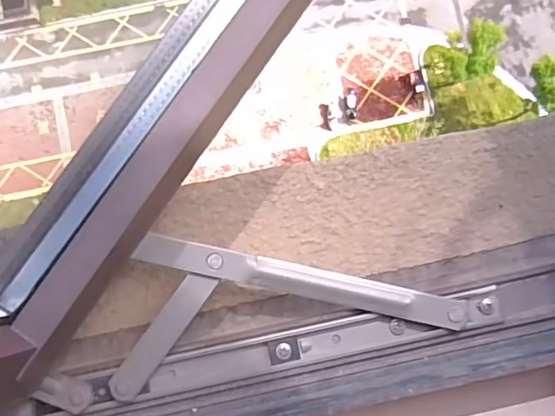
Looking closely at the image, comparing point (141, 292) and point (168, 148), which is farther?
point (141, 292)

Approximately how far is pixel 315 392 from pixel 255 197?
0.13 m

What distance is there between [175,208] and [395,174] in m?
0.15

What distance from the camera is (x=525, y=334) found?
12.43 inches

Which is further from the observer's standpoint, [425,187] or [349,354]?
[425,187]

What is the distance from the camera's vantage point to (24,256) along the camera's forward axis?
0.27 m

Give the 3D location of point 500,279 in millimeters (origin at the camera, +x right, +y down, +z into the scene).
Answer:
(134, 43, 316)

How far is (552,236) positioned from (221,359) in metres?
0.23

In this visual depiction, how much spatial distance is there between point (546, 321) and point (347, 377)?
0.412 feet

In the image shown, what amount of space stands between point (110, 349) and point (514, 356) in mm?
240

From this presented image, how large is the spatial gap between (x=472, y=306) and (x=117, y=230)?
0.21 meters

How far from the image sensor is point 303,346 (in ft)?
1.02

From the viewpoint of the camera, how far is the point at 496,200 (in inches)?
13.66

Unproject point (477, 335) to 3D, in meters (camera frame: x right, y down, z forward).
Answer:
(0.120, 0.076, 0.313)

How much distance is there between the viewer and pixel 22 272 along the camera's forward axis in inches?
10.53

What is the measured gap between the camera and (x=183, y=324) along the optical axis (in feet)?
1.00

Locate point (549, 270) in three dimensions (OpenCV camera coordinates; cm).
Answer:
(16.4, 3.8, 31.6)

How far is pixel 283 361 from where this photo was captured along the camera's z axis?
1.012 ft

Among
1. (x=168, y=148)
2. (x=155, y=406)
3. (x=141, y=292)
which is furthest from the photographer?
(x=141, y=292)

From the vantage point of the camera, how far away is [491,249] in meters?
0.34

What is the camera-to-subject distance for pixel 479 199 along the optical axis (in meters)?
0.35

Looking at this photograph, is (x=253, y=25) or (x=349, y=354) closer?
(x=253, y=25)

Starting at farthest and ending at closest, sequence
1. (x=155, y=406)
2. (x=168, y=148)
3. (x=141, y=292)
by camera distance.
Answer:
1. (x=141, y=292)
2. (x=155, y=406)
3. (x=168, y=148)
